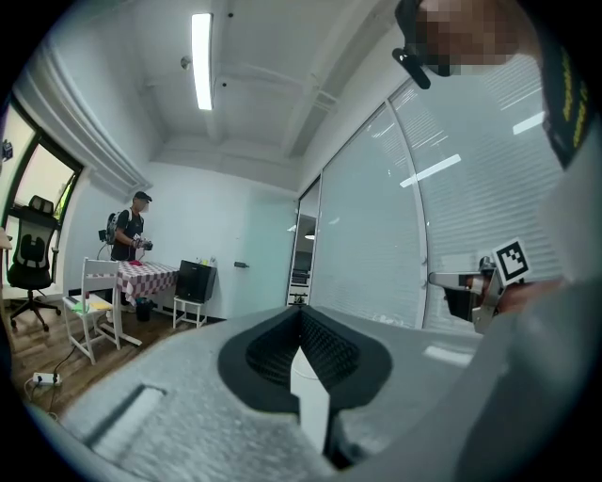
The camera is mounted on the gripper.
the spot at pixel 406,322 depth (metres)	0.49
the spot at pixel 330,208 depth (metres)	1.39
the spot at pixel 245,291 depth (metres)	2.07
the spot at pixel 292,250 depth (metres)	2.42
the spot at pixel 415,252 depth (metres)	0.53
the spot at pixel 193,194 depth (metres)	2.02
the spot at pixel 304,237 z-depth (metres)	2.53
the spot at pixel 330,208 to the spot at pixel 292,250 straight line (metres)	1.23
